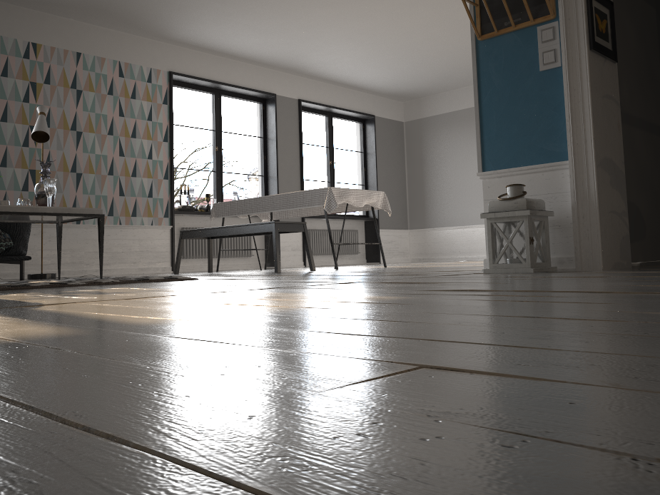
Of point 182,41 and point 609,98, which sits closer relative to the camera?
point 609,98

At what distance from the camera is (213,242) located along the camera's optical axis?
348 inches

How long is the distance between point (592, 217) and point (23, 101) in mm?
6084

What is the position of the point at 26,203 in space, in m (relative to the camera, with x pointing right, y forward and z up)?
(-2.09, 4.35, 0.30)

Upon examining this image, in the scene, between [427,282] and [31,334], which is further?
[427,282]

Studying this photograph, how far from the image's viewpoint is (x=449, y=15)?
294 inches

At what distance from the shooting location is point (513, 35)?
363cm

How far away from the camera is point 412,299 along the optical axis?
1564 millimetres

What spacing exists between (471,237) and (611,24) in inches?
289

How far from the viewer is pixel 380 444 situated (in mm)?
365

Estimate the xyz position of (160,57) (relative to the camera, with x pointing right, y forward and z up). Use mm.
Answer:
(-2198, 8068, 2469)

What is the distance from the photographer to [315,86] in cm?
1008

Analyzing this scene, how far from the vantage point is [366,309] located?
131 cm

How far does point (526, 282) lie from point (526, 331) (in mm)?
1524

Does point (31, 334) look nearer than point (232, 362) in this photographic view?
No

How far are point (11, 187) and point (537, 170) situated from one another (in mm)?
5599

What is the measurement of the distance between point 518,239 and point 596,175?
528 mm

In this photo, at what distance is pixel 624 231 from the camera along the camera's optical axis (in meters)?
3.53

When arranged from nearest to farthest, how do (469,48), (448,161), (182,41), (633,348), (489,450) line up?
(489,450), (633,348), (182,41), (469,48), (448,161)

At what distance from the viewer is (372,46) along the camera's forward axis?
8.49 metres

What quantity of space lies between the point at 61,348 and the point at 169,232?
24.5 feet

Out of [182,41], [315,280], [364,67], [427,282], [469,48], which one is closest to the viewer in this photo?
[427,282]

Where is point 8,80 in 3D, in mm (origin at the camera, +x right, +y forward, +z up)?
(-3476, 6730, 1798)
